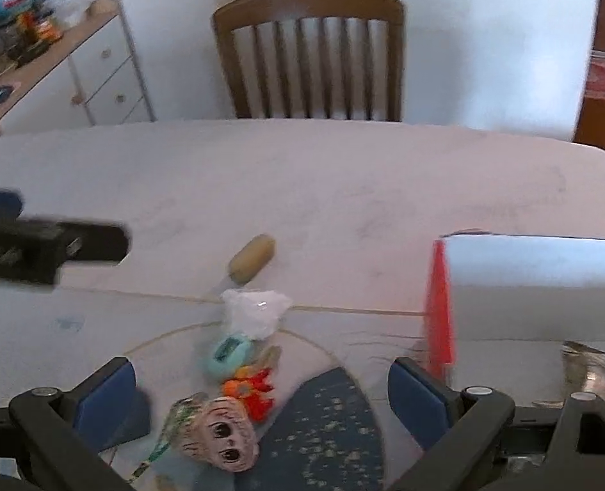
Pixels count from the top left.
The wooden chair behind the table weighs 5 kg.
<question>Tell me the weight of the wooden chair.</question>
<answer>5 kg</answer>
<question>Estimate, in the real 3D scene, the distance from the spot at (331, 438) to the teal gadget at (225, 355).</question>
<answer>10.3 centimeters</answer>
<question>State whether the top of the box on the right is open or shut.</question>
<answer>Open</answer>
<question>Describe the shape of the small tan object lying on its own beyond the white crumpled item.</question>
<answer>It is a short cylinder with rounded ends.</answer>
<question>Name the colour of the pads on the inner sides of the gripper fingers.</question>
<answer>Dark blue</answer>
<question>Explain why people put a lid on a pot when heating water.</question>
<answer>A lid traps heat and steam, so the water boils faster and uses less energy.</answer>
